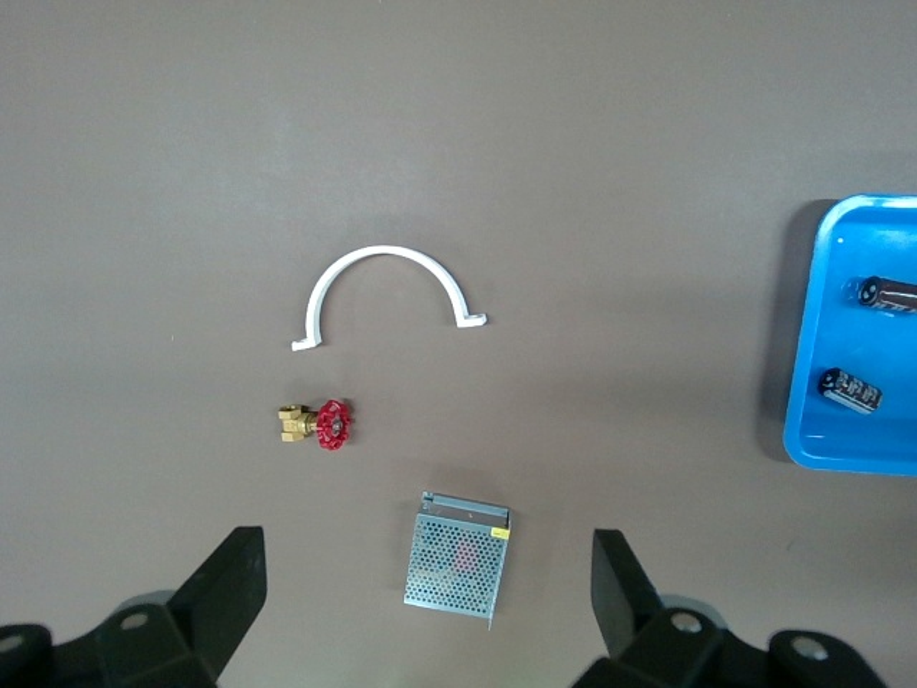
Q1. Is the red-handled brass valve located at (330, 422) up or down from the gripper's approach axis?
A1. Down.

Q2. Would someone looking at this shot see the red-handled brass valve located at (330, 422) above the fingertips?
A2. Yep.

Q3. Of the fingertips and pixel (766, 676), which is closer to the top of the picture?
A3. The fingertips.

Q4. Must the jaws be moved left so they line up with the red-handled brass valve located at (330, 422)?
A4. Yep.

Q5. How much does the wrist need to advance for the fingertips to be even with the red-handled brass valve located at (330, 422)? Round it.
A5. 40 cm.

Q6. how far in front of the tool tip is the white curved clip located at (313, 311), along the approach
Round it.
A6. 40 cm.

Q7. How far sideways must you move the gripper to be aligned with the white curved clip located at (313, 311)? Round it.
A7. Left: 14 cm.

